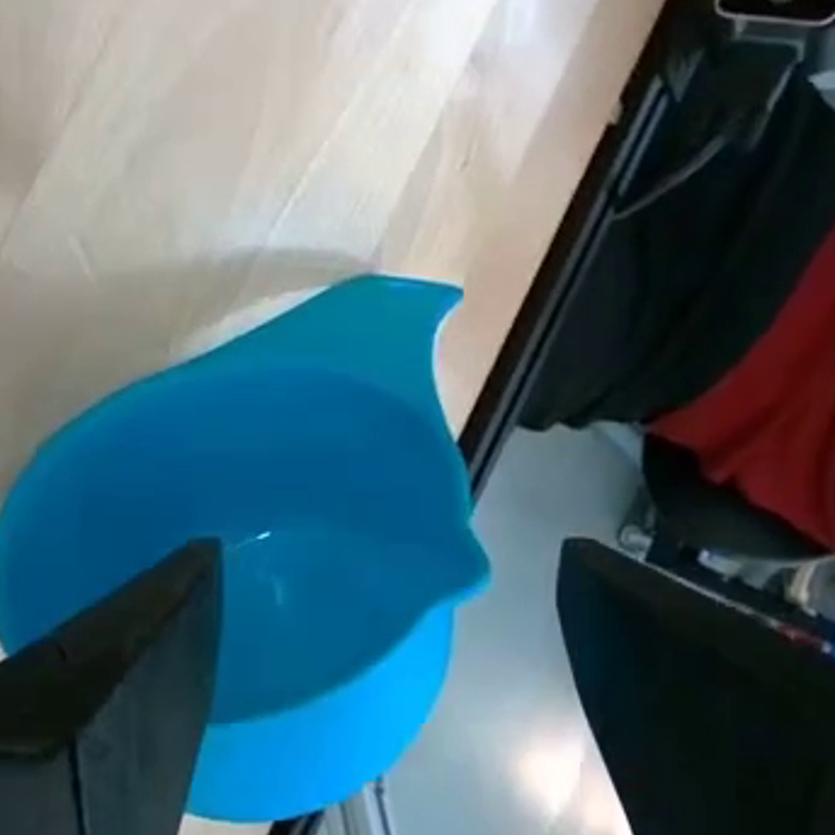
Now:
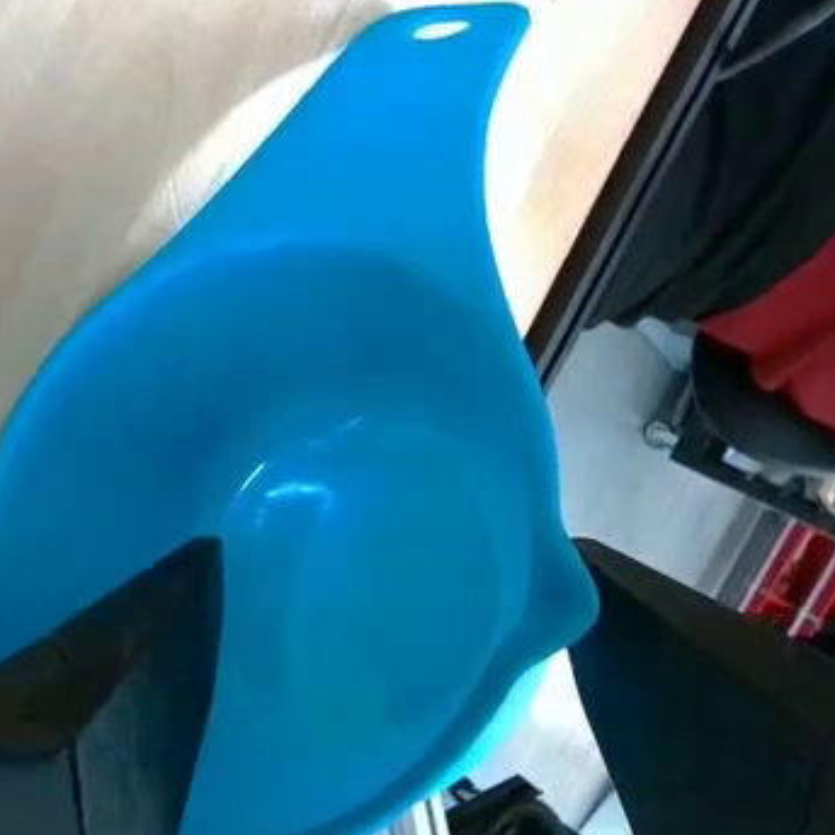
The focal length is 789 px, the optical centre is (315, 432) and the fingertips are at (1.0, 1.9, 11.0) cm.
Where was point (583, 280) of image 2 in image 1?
[511, 381]
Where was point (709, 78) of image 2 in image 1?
[606, 219]
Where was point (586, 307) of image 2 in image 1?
[518, 400]
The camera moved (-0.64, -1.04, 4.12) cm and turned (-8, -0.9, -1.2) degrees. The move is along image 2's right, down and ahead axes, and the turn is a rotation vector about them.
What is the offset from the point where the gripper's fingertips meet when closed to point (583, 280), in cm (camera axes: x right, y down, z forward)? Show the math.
Same point in image 1: (511, 381)
Lens distortion: small
Corrected for the turn = (511, 381) rotated by (8, 0.9, 1.2) degrees = (530, 273)
Parallax in x = 530 - 583 = -53 px
Pixels from centre = 530 - 315 = 215 px
Depth = (focal length × move right - pixels from centre × move ahead) / parallax = (789 × (-0.64) - 215 × 4.12) / (-53) = (-504.96 - 885.8) / (-53) = -1390.76 / (-53) = 26.2 cm
Right of the camera = (x - centre x) × depth / focal length = (583 - 315) × 26.2 / 789 = 8.9 cm
Down from the camera = (y - centre y) × depth / focal length = (280 - 432) × 26.2 / 789 = -5.0 cm
From the fingertips = (right, down, depth) - fingertips = (8.9, -5.0, 26.2) - (1.0, 1.9, 11.0) = (7.9, -6.9, 15.2) cm
Would closing now pinch that exact spot? no
